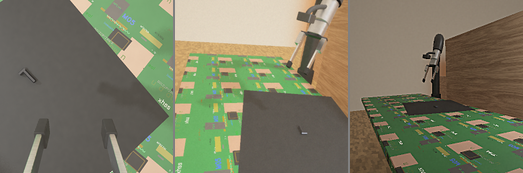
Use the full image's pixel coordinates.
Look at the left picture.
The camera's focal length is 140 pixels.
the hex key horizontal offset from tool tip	left 10.0 centimetres
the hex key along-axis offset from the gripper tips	15.8 centimetres
